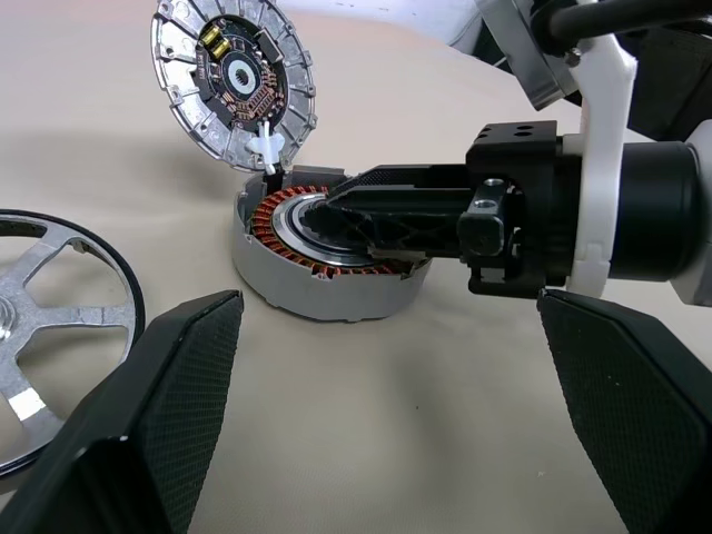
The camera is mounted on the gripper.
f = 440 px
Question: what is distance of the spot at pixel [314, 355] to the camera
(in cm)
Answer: 16.8 centimeters

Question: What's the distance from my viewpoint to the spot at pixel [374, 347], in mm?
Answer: 178 millimeters

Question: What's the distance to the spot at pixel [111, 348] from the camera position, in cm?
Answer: 14.7 centimeters

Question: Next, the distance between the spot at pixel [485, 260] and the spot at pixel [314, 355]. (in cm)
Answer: 7.5 centimeters

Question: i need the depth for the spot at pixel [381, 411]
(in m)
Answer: 0.153 meters

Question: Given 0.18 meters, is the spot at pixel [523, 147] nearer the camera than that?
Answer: yes

